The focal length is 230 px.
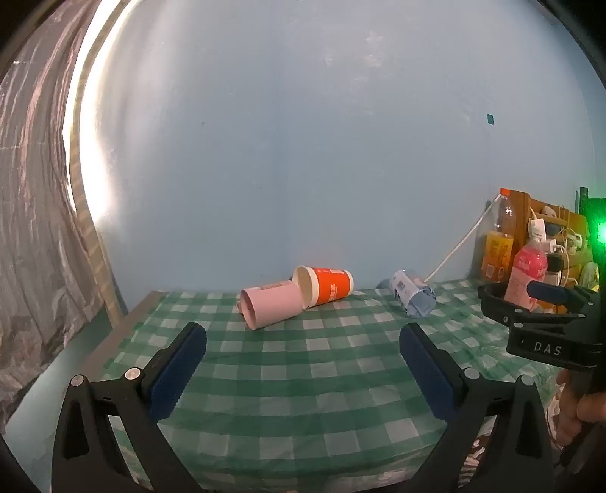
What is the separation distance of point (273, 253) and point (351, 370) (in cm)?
30.6

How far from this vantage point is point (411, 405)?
22.5cm

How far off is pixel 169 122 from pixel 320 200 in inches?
15.76

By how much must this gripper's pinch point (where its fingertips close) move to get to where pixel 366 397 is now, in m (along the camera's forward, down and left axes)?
(0.121, 0.148, -0.084)

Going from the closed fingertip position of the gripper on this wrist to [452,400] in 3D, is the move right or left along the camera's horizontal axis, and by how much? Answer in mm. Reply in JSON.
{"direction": "right", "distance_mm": 48}

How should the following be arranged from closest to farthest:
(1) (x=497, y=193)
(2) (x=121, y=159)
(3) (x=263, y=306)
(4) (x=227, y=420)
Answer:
(4) (x=227, y=420)
(3) (x=263, y=306)
(2) (x=121, y=159)
(1) (x=497, y=193)

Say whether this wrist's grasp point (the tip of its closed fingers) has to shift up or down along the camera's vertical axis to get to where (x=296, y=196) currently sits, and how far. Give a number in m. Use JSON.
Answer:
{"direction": "up", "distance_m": 0.160}

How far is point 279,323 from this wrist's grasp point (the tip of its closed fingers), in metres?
0.310

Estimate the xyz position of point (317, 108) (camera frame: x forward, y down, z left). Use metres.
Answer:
(0.425, -0.312, -0.033)

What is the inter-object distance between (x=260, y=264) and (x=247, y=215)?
11.6 cm

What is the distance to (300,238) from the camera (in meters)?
0.510

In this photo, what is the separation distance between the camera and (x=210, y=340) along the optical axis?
0.364m

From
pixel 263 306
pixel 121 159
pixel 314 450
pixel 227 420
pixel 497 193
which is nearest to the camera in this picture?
pixel 314 450

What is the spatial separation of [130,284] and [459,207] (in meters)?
0.919

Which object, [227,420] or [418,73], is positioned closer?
[227,420]

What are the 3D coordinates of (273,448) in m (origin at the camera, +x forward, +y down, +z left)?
(0.184, 0.206, 0.030)

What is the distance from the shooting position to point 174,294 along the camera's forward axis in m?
0.516

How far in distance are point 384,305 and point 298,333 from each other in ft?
0.667

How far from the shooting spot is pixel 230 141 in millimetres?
437

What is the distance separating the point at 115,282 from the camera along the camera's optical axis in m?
0.517

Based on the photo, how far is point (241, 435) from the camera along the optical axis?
0.197 meters

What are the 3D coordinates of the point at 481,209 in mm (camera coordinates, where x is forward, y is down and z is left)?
(504, -129, -509)

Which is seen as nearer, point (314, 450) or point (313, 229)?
point (314, 450)

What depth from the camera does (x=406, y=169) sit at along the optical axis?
472 mm

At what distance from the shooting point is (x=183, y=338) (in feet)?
0.282

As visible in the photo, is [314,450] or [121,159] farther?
[121,159]

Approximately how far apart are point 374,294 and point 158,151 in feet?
1.995
